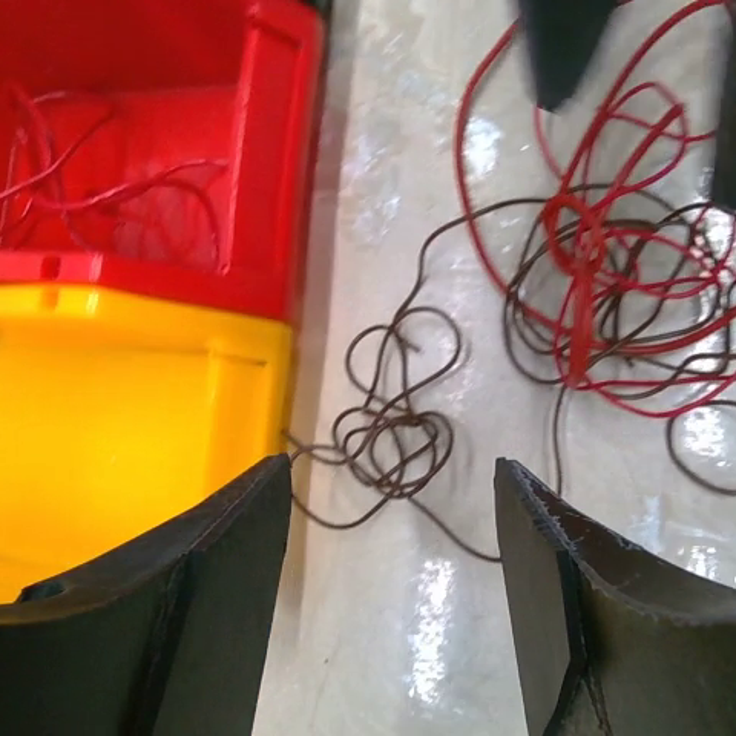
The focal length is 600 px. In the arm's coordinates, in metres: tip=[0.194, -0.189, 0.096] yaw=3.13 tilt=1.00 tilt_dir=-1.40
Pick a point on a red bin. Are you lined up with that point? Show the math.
Red bin: pixel (118, 144)
Spot straight below the gripper: (459, 464)
Offset right in the image ≈ -0.158 m
Offset up in the image ≈ 0.146 m
Image right, in the arm's axes = (cos(yaw), sin(yaw)) = (cos(3.13), sin(3.13)) = (-1.000, 0.012)
Image up, in the arm's axes = (-sin(yaw), cos(yaw)) = (-0.012, -1.000)
Move = offset right · image right + offset up · image up = -0.158 · (-1.000, 0.012) + 0.146 · (-0.012, -1.000) = (0.156, -0.148) m
New position = tip + move = (0.194, -0.189) + (0.156, -0.148) = (0.350, -0.337) m
Length of the move = √(0.156² + (-0.148)²) = 0.215 m
Lined up (within 0.02 m)? 0.215 ≥ 0.02, so no
